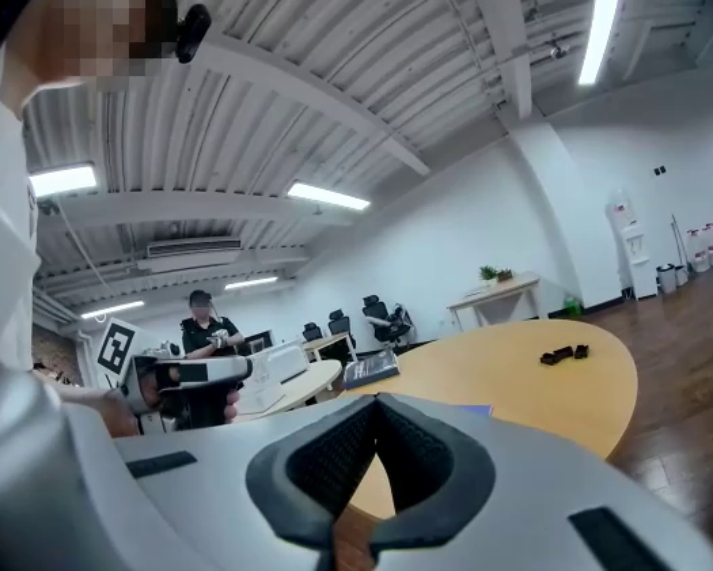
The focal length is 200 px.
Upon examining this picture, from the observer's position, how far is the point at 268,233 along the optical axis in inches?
149.58

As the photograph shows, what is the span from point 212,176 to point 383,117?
6.724 feet

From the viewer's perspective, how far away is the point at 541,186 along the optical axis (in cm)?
194.6

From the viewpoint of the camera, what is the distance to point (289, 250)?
475.0cm

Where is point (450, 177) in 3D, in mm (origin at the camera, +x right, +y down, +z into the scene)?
(1399, -1672, 2742)

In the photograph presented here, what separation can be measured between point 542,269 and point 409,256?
6.817ft

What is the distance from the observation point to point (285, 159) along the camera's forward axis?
2.229 meters

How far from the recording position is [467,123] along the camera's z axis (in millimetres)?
2279

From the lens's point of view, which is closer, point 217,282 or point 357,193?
point 357,193

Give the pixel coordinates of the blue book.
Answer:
(474,409)

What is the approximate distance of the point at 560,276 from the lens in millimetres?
1973

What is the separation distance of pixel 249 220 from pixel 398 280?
2.764 meters

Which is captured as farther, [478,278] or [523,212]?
[478,278]

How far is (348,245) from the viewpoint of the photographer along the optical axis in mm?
4289

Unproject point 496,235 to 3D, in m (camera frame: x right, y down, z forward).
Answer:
(1.963, -0.724, 2.482)

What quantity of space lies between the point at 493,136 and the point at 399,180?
1616mm

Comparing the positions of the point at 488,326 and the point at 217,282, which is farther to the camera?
the point at 217,282

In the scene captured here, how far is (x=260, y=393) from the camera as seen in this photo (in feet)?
2.966
